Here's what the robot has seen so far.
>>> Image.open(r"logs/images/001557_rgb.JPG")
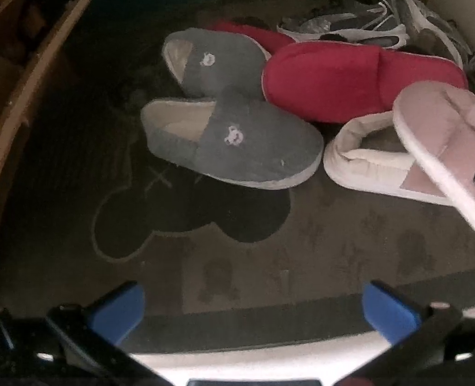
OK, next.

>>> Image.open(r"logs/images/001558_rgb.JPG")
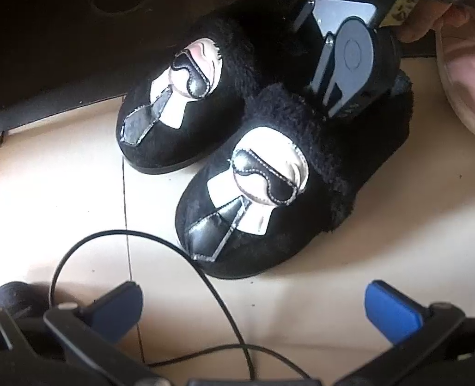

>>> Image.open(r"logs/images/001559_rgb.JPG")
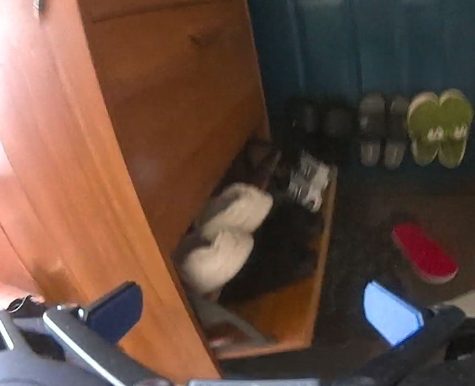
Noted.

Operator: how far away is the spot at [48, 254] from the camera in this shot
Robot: 62.2cm
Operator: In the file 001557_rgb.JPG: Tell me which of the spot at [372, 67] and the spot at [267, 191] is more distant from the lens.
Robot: The spot at [267, 191]
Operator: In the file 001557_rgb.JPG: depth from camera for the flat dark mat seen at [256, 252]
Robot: 40.6cm
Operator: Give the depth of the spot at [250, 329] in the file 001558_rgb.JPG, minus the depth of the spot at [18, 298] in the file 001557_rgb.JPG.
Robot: -13.8cm
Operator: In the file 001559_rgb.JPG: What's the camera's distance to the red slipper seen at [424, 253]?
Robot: 84.6cm
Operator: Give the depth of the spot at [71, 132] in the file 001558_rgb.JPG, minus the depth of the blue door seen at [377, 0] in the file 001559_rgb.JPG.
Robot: -54.4cm
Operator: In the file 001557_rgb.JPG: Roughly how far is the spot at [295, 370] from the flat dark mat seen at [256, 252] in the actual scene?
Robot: 14.7cm
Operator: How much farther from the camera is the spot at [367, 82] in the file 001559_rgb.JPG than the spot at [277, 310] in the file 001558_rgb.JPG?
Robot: 75.4cm
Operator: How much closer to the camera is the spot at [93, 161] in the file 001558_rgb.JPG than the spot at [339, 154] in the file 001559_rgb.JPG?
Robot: 84.4cm
